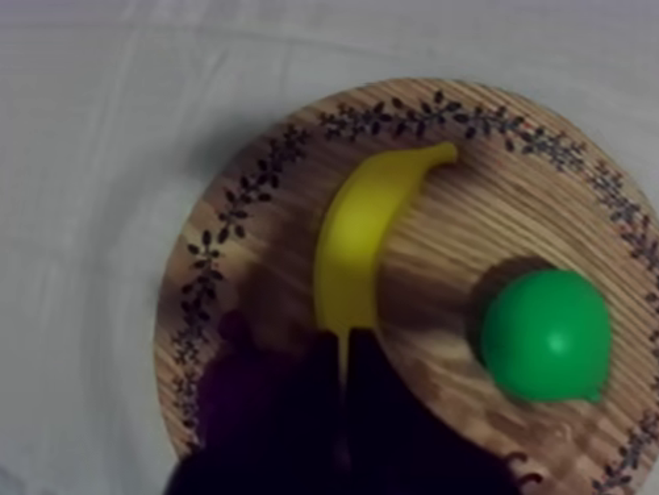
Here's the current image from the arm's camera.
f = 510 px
Now find how far pixel (180, 132) is from pixel (292, 152). (in cm)
7.2

What is the distance between the camera and pixel (305, 63)? (in cm)
28.3

What is the distance between the camera and pixel (618, 66)? (in cm)
26.3

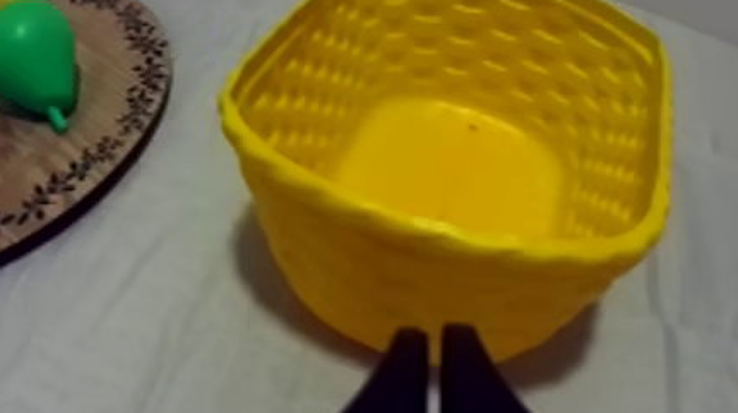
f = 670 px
Now find how far pixel (136, 50) is from pixel (348, 223). (in cm)
28.1

What is the distance between the camera and pixel (194, 59)? (in cm)
43.9

What is the distance between the camera and pixel (136, 50)? (in cm)
42.4

